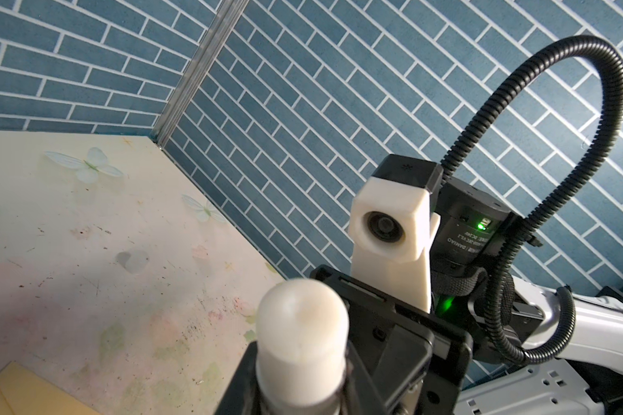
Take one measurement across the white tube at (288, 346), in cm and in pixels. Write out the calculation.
True size ≈ 2.1 cm
Endpoints: (258, 346), (345, 347)
Size in pixels = √((345 - 258)² + (347 - 346)²) = 87 px
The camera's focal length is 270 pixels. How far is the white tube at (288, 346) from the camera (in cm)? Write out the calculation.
Depth = focal length · true size / size in pixels = 270 · 2.1 / 87 = 6.5 cm
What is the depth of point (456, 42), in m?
0.552
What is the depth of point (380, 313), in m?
0.156
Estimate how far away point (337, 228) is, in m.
0.682
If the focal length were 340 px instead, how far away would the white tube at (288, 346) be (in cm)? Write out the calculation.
Depth = focal length · true size / size in pixels = 340 · 2.1 / 87 = 8.2 cm
